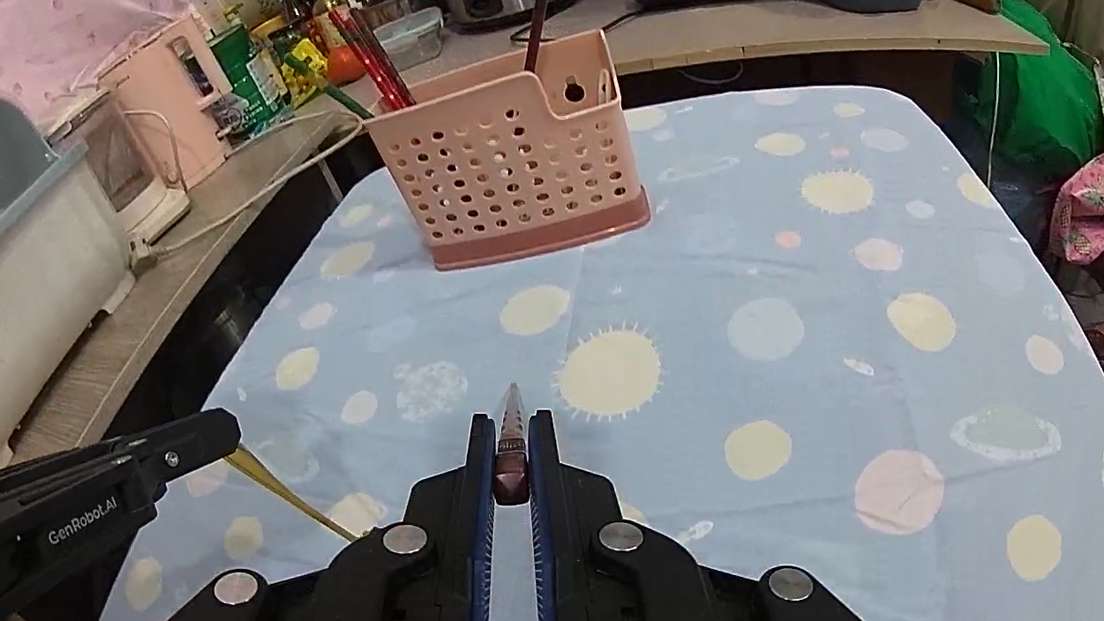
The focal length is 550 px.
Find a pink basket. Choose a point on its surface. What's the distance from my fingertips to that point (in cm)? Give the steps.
Where the fingertips would meet: pixel (518, 448), depth ≈ 12.9 cm
Pink basket: pixel (507, 164), depth ≈ 38.7 cm
Ahead = object depth - fingertip depth = 38.7 - 12.9 = 25.8 cm
Right of the fingertips ≈ -0.6 cm
Down from the fingertips ≈ -13.2 cm
Straight-line distance = sqrt(ahead^2 + right^2 + down^2) = sqrt(25.8^2 + (-0.6)^2 + (-13.2)^2) = 29.0 cm
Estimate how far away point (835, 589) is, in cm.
18.4
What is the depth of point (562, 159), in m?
0.384
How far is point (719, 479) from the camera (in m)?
0.248
